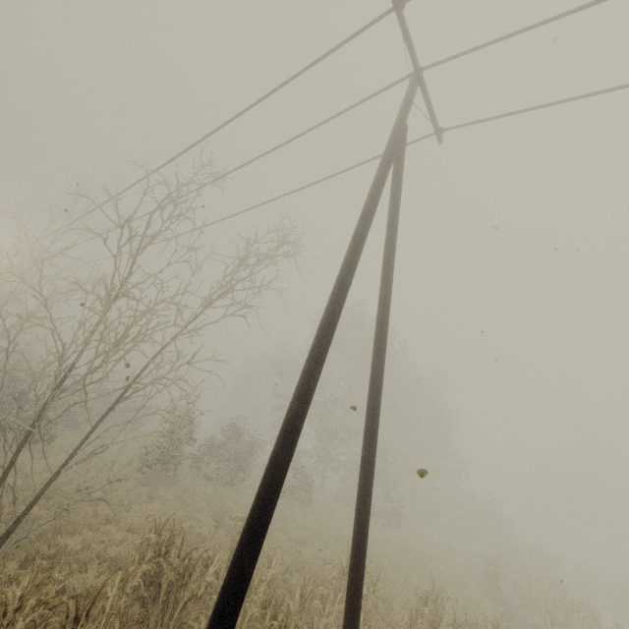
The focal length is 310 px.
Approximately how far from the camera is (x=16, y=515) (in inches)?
276

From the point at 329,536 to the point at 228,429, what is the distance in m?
8.48

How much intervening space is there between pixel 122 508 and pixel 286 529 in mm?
7403

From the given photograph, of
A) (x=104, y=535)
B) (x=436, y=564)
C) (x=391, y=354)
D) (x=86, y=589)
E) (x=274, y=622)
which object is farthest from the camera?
(x=391, y=354)

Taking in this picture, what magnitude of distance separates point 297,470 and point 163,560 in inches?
632

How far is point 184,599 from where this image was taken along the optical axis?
21.2 feet

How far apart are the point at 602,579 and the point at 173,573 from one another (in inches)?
1344

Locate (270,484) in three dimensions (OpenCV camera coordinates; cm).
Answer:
(-49, 191, 355)

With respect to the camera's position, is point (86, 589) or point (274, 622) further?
point (86, 589)

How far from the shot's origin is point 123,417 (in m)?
25.8

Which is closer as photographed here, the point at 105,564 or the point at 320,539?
the point at 105,564

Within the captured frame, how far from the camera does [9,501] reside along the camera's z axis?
9305 millimetres

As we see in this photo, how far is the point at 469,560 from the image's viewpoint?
74.3 ft

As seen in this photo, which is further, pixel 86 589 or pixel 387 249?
pixel 86 589

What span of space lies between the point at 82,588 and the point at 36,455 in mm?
10157

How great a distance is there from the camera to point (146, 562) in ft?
23.4

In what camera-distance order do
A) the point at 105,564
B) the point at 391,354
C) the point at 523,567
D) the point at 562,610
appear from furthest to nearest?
1. the point at 391,354
2. the point at 523,567
3. the point at 562,610
4. the point at 105,564

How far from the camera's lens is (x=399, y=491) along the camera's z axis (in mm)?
30000
